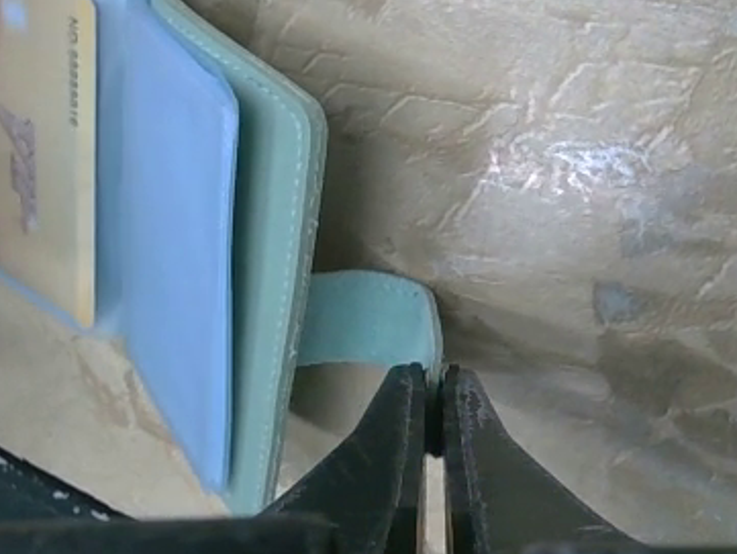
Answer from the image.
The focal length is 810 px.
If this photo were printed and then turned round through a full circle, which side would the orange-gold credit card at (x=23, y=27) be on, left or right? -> left
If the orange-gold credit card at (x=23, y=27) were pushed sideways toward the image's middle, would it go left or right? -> right
